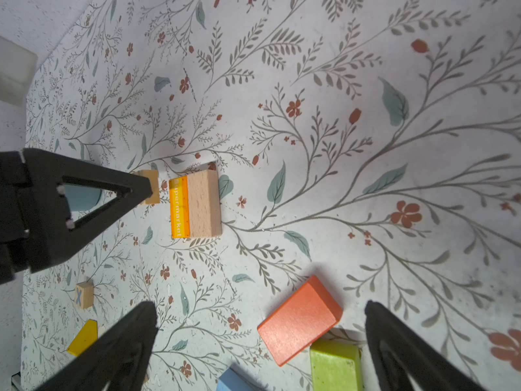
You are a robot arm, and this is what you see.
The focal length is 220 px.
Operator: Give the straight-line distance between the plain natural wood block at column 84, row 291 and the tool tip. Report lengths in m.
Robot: 0.374
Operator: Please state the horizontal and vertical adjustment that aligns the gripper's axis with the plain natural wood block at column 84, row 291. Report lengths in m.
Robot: 0.269 left, then 0.192 down
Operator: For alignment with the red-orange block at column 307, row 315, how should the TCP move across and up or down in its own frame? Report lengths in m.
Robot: 0.034 right, then 0.053 down
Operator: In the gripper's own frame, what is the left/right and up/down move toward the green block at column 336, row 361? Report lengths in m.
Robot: 0.050 right, then 0.069 down
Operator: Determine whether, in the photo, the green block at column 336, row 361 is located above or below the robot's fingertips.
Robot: Below.
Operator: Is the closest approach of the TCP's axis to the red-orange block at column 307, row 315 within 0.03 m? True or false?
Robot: False.
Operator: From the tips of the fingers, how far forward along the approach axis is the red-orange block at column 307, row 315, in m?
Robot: 0.037
